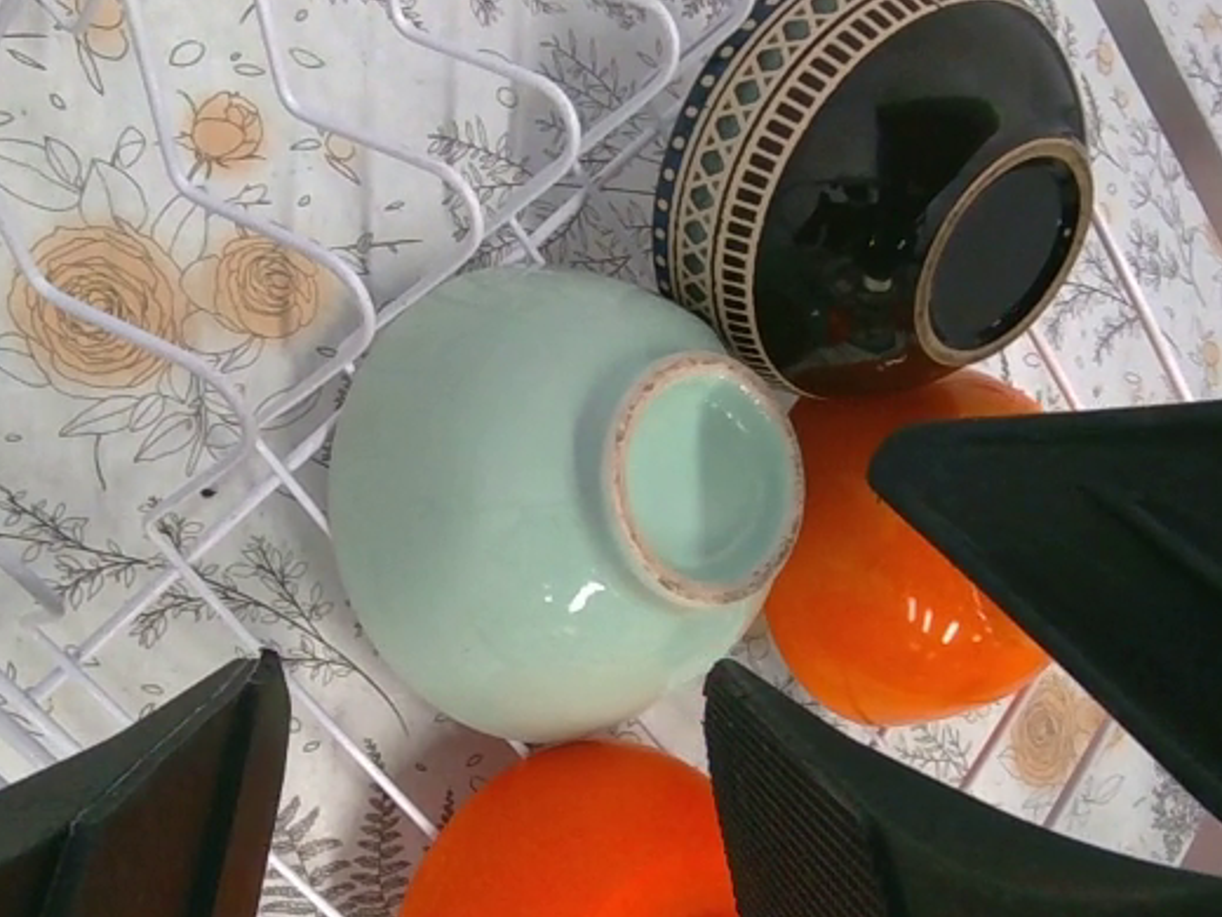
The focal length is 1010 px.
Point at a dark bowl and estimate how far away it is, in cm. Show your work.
Location: (875, 179)
Endpoints: (661, 182), (1091, 182)
Size in the image = 1091 − 661 = 430 px
Actual size ≈ 9.6 cm
Distance from the camera = focal length × actual size / size in the image = 1010 × 9.6 / 430 = 22.5 cm
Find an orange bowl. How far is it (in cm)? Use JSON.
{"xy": [903, 647], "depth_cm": 27.5}
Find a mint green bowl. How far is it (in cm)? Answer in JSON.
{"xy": [562, 513], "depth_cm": 19.9}
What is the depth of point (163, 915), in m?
0.097
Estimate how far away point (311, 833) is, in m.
0.257
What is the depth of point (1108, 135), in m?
0.424
